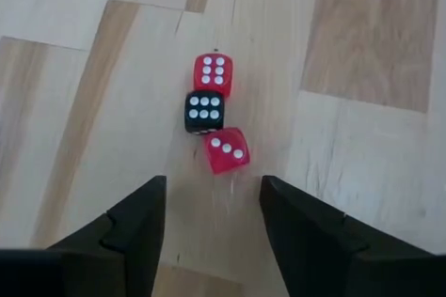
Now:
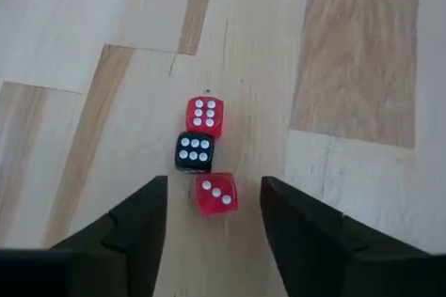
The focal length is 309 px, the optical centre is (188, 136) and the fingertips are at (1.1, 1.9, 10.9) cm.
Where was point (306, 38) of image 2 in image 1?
out of view
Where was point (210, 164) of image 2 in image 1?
[222, 122]
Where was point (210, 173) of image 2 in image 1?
[220, 130]
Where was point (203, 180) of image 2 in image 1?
[212, 138]
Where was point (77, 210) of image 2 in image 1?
[79, 171]
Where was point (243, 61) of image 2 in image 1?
[253, 19]
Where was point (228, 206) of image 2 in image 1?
[239, 160]
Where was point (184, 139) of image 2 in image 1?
[193, 98]
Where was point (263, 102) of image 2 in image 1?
[274, 62]
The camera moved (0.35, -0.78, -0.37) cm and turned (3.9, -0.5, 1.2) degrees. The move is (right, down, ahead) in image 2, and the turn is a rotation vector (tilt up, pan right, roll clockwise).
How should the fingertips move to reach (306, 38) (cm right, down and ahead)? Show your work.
Same point in image 1: out of view, so can't triangulate
Estimated depth ≈ 13.3 cm
Right of the camera = (x − centre x) × depth / focal length = (306 − 188) × 13.3 / 309 = 5.1 cm
Down from the camera = (y − centre y) × depth / focal length = (38 − 136) × 13.3 / 309 = -4.2 cm
Offset = (right, down, depth) − fingertips = (5.1, -4.2, 13.3) − (1.1, 1.9, 10.9) = (4.0, -6.1, 2.4) cm
Between the fingers? no
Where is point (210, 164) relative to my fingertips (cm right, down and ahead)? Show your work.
Same point in image 1: (222, 122)
Lens distortion: small
Corrected for the turn = (222, 122) rotated by (-3.9, 0.5, -1.2) degrees = (225, 142)
Shift in y = 142 − 164 = -22 px
Pixels from centre = 142 − 136 = 6 px
Depth = (focal length × move down − pixels from centre × move ahead) / shift = (309 × (-0.78) − 6 × (-0.37)) / (-22) = (-241.02 − (-2.22)) / (-22) = -238.8 / (-22) = 10.9 cm
Right of the camera = (x − centre x) × depth / focal length = (210 − 188) × 10.9 / 309 = 0.8 cm
Down from the camera = (y − centre y) × depth / focal length = (164 − 136) × 10.9 / 309 = 1.0 cm
Offset = (right, down, depth) − fingertips = (0.8, 1.0, 10.9) − (1.1, 1.9, 10.9) = (-0.3, -0.9, 0.0) cm
Between the fingers? yes
